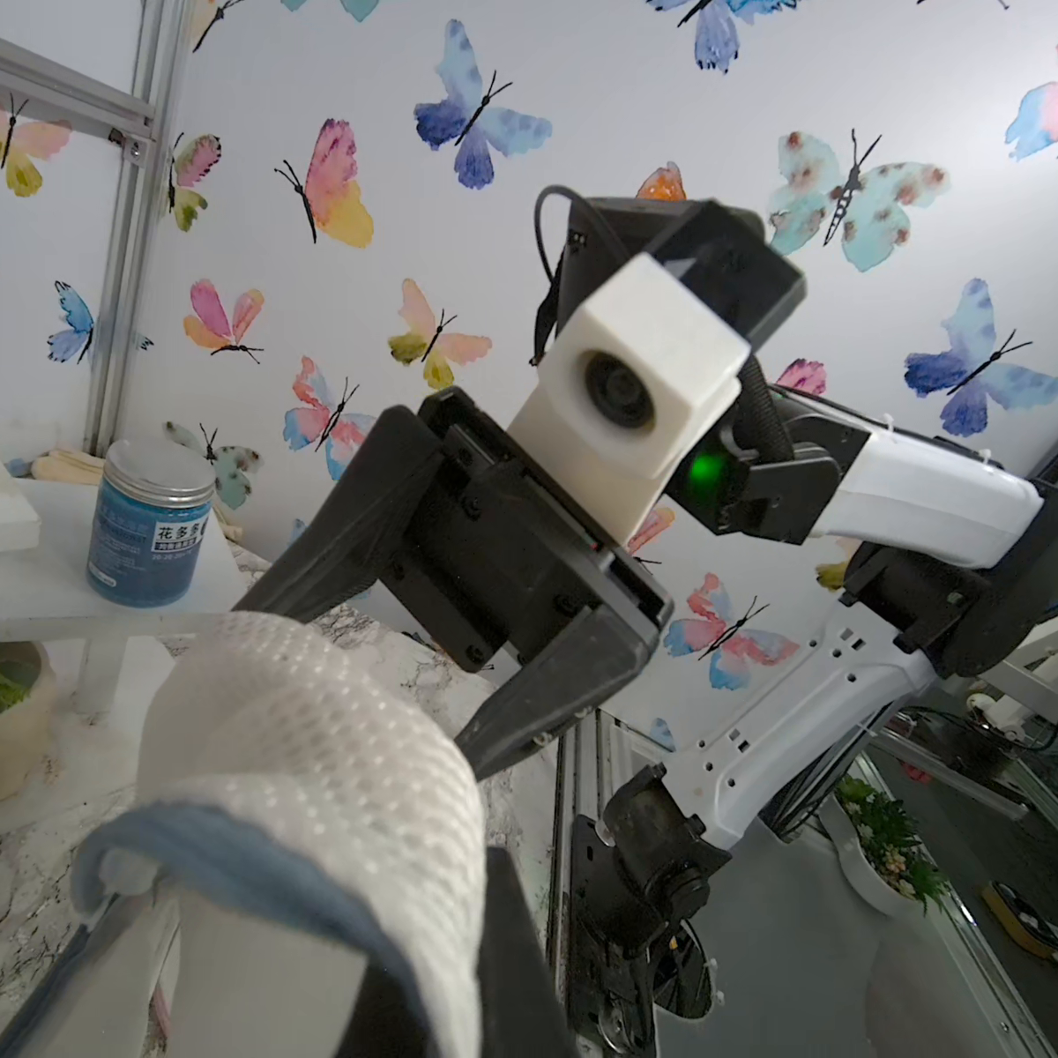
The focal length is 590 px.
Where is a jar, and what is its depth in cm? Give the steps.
Location: (160, 479)
Edge pixels: (134, 606), (166, 441)
Apparent size = sqrt((166 - 134)**2 + (606 - 441)**2) = 168 px
Real size ~ 10.0 cm
Distance from the camera = focal length * real size / apparent size = 590 * 10.0 / 168 = 35.1 cm
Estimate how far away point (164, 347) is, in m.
0.760
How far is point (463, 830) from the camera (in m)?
0.079
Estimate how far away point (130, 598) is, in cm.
37.3
